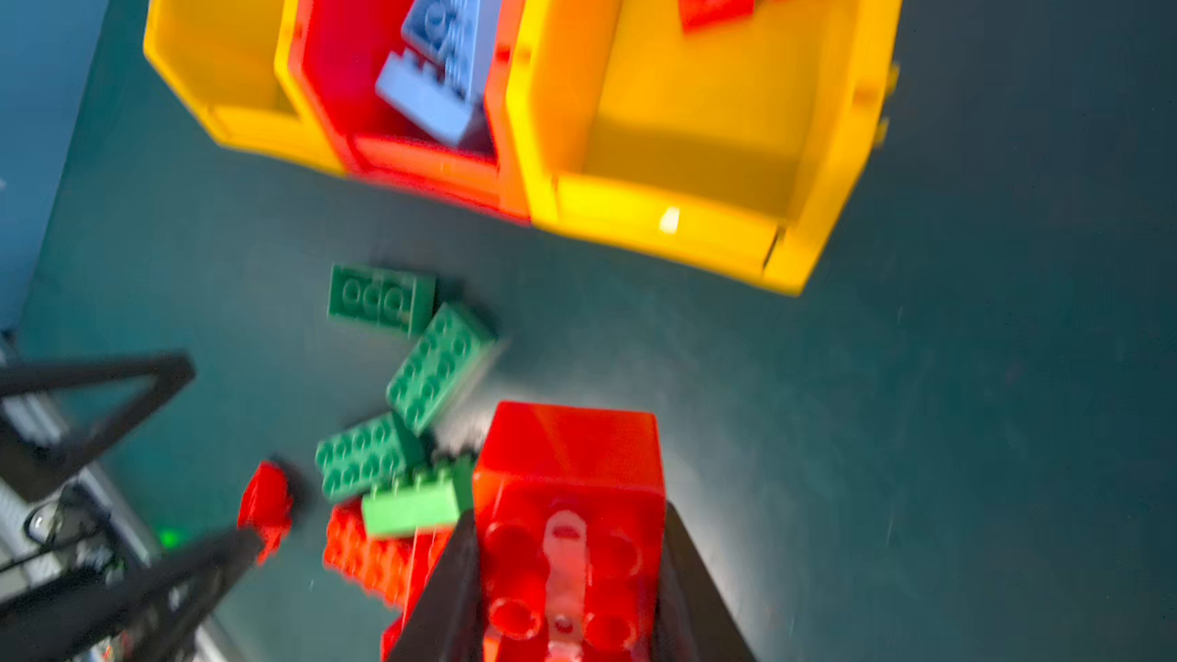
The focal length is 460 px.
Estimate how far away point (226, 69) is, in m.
0.28
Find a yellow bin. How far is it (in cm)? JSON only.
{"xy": [693, 147], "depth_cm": 22.0}
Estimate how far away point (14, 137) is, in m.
0.41
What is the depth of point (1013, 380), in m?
0.18
